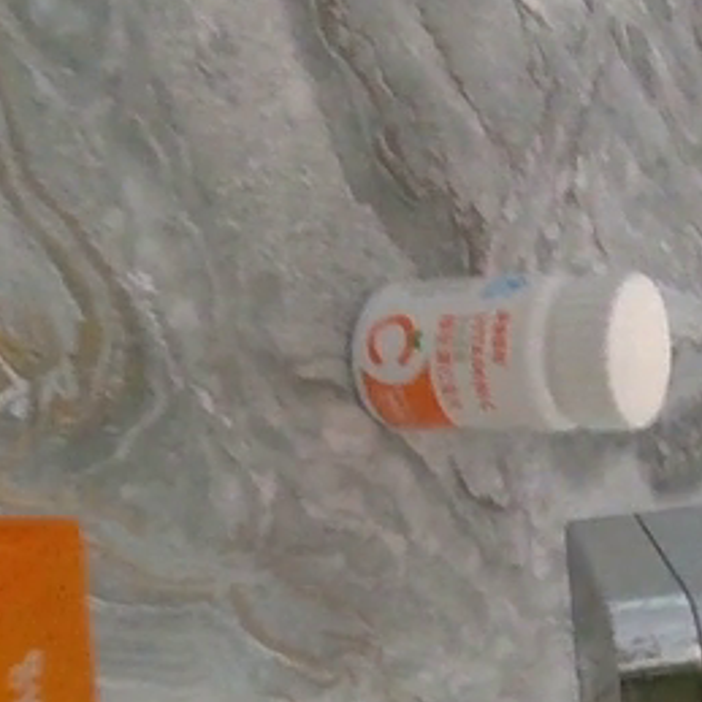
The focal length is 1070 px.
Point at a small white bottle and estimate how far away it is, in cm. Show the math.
Location: (510, 356)
Edge pixels: (351, 352), (673, 352)
Apparent size = 673 − 351 = 322 px
Real size ≈ 9.1 cm
Distance from the camera = focal length × real size / apparent size = 1070 × 9.1 / 322 = 30.2 cm
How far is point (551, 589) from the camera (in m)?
0.414
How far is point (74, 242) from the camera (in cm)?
22.8
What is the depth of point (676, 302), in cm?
52.0
